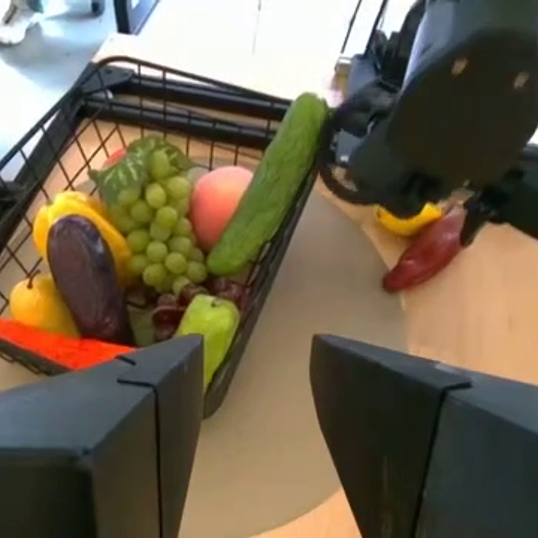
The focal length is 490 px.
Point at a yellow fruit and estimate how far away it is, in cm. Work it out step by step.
Pixel: (38, 307)
Endpoints: (21, 322), (63, 301)
Size in the image = sqrt((63 - 21)^2 + (322 - 301)^2) = 47 px
Actual size ≈ 3.2 cm
Depth = focal length * actual size / size in the image = 490 * 3.2 / 47 = 33.4 cm
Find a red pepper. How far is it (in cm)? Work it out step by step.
Pixel: (432, 248)
Endpoints: (414, 240), (442, 268)
Size in the image = sqrt((442 - 414)^2 + (268 - 240)^2) = 40 px
Actual size ≈ 3.7 cm
Depth = focal length * actual size / size in the image = 490 * 3.7 / 40 = 45.3 cm
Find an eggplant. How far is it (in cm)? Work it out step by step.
Pixel: (78, 248)
Endpoints: (66, 215), (104, 339)
Size in the image = sqrt((104 - 66)^2 + (339 - 215)^2) = 130 px
Actual size ≈ 9.1 cm
Depth = focal length * actual size / size in the image = 490 * 9.1 / 130 = 34.3 cm
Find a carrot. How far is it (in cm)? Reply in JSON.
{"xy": [78, 353], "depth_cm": 32.8}
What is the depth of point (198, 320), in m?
0.310
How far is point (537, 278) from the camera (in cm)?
47.3
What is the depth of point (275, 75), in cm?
63.1
